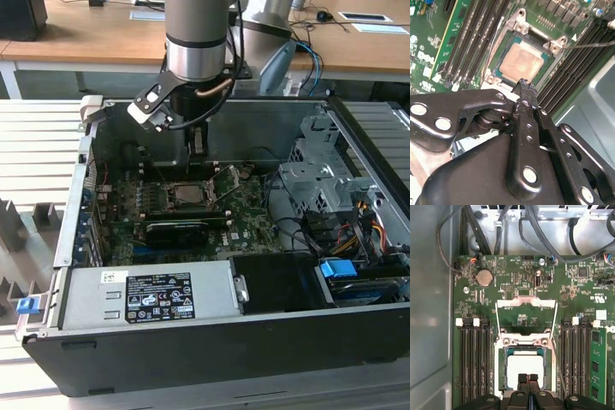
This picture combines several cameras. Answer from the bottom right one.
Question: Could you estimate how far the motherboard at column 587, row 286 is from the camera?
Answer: Around 222 millimeters.

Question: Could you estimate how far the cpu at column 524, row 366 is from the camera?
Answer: Around 212 millimeters.

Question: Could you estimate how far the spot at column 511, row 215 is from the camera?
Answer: Around 241 millimeters.

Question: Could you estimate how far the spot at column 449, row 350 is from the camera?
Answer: Around 219 millimeters.

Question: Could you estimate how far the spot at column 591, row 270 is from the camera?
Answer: Around 223 millimeters.

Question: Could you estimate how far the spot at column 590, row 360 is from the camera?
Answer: Around 209 millimeters.

